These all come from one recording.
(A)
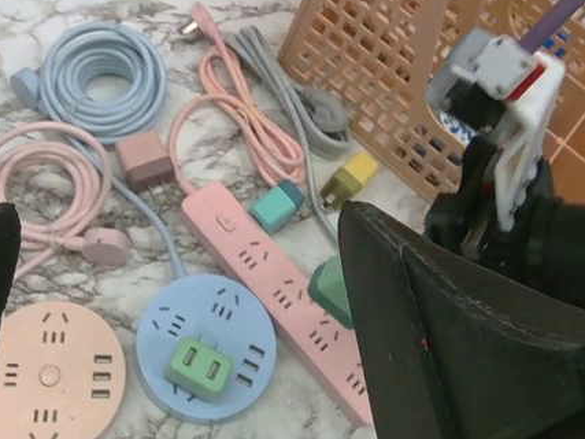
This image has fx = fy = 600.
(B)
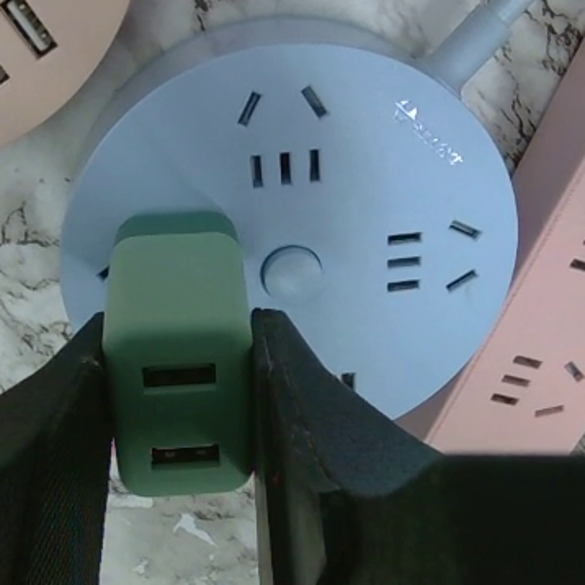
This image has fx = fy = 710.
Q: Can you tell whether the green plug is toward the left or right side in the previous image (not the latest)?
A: Left
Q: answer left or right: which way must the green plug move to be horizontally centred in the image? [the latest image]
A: Right
